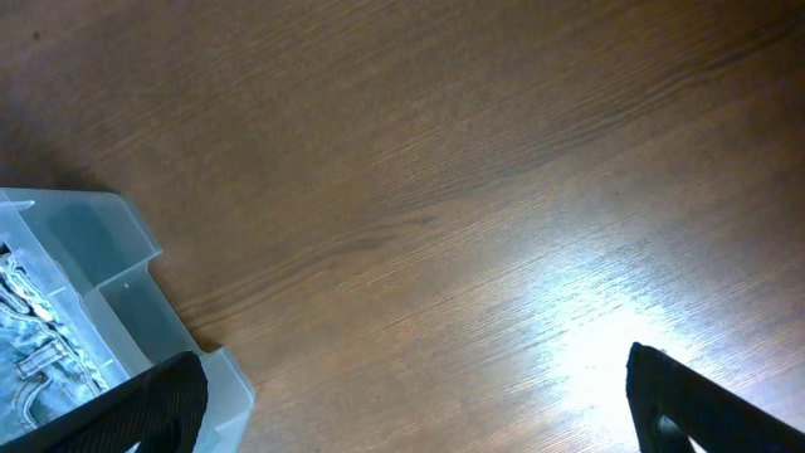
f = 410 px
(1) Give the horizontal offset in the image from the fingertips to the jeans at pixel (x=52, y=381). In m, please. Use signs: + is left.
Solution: +0.242
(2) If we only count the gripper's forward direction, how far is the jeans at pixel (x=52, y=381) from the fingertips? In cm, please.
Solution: 13.7
